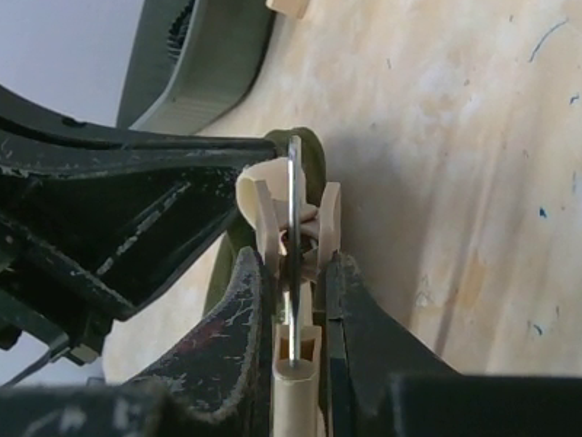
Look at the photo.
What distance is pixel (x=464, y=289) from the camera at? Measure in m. ~0.212 meters.
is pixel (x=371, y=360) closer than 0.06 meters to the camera Nope.
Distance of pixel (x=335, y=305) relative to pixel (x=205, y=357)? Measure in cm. ~2.8 centimeters.
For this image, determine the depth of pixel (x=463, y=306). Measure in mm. ~212 millimeters.
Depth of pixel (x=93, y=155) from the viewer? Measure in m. ~0.227 meters.
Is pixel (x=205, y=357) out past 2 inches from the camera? Yep.
